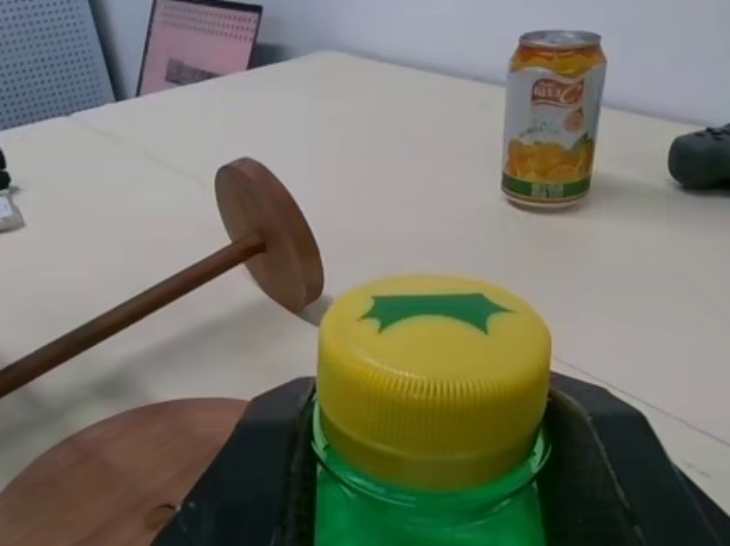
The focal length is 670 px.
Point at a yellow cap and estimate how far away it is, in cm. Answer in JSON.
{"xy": [433, 373], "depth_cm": 7.1}
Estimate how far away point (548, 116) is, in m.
0.442
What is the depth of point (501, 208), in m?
0.501
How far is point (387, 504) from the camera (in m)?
0.080
